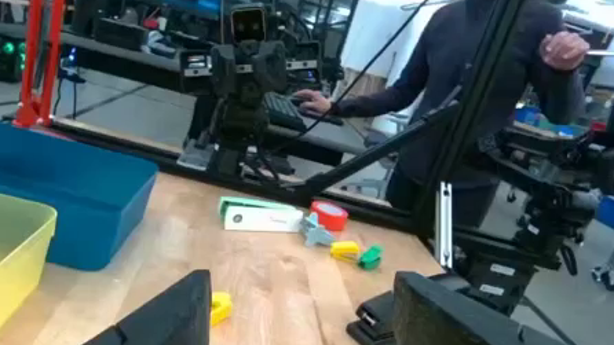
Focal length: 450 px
lens-to-point at (22,318) distance: 31.6 centimetres
far object the point at (613,14) vs the point at (165,278): The point at (613,14)
range to the point at (241,160): 77.1 centimetres
